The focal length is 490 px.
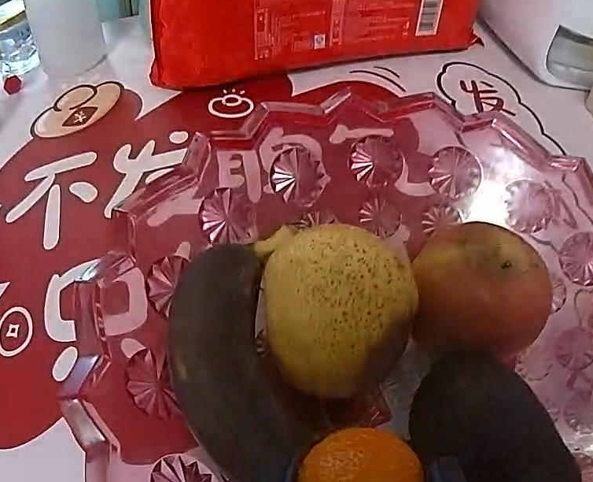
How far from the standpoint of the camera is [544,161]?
234 mm

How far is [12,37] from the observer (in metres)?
0.361

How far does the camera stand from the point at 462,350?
185mm

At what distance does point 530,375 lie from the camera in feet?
0.708

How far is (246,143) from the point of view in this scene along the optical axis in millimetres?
229

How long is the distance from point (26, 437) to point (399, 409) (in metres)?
0.184

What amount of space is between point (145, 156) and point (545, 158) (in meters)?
0.245

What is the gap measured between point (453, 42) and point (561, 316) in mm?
288

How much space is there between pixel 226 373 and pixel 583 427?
164 mm

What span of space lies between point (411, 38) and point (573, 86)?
0.166 meters

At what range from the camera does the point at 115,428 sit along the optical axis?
14.5cm

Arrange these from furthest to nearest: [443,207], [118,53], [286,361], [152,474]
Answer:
1. [118,53]
2. [443,207]
3. [286,361]
4. [152,474]

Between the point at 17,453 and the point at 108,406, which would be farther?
the point at 17,453

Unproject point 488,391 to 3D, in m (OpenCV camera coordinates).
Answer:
(0.071, 0.053, 0.161)

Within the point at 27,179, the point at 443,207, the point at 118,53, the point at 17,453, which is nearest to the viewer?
the point at 17,453

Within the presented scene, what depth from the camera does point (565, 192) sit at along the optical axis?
0.230 metres

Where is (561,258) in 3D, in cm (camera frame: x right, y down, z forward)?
(13.9, 0.4, 22.8)

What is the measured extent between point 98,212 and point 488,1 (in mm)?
406

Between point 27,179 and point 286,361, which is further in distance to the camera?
point 27,179

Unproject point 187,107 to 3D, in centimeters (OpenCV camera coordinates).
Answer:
(-8.1, -10.1, 34.7)

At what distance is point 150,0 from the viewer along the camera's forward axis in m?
0.302

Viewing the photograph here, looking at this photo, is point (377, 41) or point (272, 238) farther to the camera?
point (377, 41)

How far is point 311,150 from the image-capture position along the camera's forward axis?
0.796 ft
